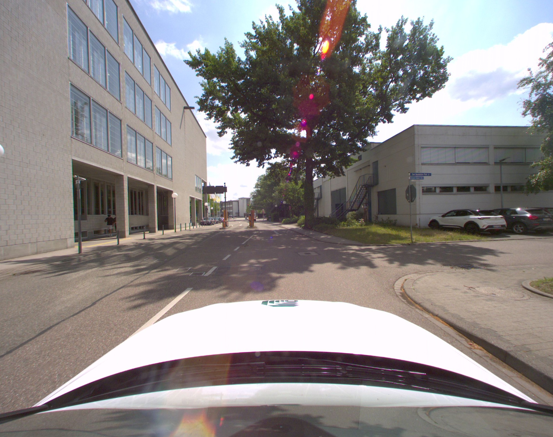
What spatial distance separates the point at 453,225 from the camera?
46.3 ft

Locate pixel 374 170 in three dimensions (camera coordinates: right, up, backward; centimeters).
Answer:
(989, 479, -2241)

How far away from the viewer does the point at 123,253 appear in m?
10.00

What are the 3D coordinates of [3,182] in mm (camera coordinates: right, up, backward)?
(-10617, 1361, -8679)

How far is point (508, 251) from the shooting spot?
7873 millimetres

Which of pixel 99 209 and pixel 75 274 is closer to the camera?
pixel 75 274

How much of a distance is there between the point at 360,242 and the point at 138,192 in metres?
24.9

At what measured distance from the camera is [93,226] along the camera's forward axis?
1731 centimetres

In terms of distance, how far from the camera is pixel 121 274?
6.01 meters

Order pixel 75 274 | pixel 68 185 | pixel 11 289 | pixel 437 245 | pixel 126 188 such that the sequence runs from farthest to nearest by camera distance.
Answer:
pixel 126 188
pixel 68 185
pixel 437 245
pixel 75 274
pixel 11 289

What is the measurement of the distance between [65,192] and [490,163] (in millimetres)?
28607

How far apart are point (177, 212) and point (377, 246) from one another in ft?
85.6

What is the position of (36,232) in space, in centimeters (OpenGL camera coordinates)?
(-1070, -61, -997)

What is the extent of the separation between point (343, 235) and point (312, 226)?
6699mm

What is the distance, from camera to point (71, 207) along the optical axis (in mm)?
11943

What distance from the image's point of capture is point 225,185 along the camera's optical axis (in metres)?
29.7

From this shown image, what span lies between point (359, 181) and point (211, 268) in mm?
23614

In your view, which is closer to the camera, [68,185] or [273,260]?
[273,260]

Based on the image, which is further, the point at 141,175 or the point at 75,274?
the point at 141,175

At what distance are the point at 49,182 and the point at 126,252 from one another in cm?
508

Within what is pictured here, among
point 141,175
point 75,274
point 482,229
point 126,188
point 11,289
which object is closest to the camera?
point 11,289

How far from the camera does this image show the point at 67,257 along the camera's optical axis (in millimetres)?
9068

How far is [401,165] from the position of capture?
18552 millimetres
